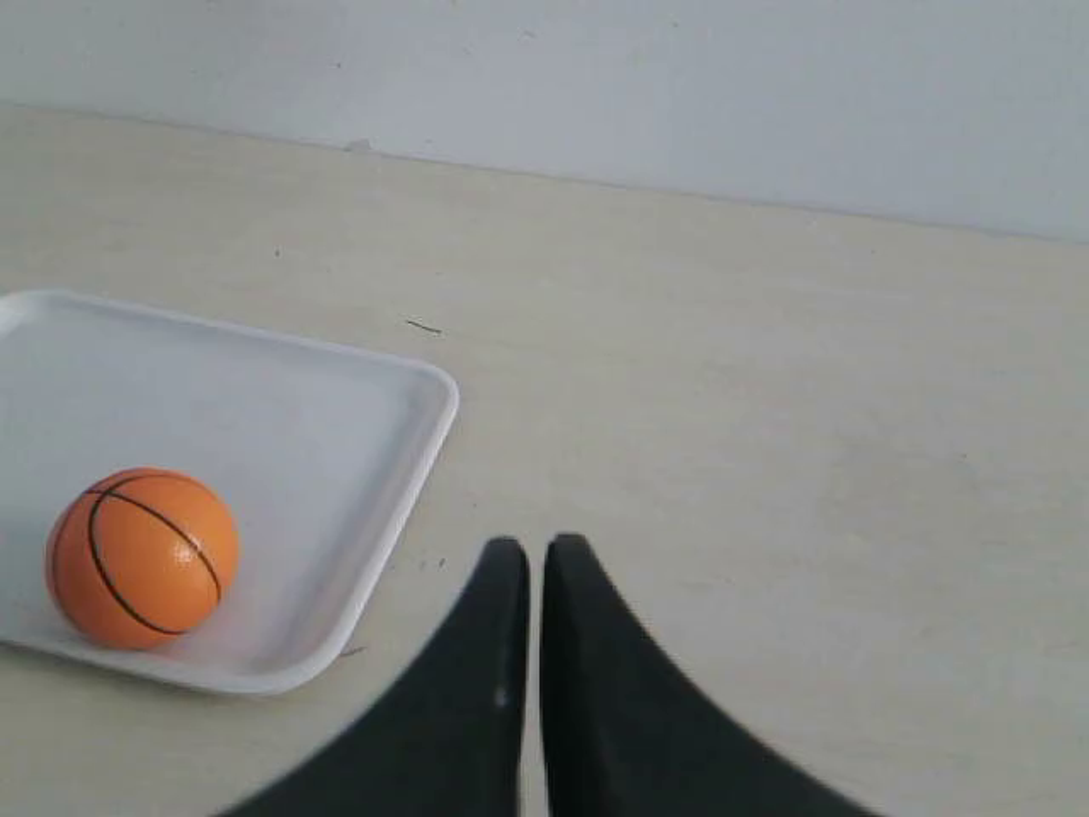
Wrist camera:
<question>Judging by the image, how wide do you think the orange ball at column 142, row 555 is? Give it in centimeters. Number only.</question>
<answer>5.8</answer>
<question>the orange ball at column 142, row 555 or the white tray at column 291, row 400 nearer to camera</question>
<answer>orange ball</answer>
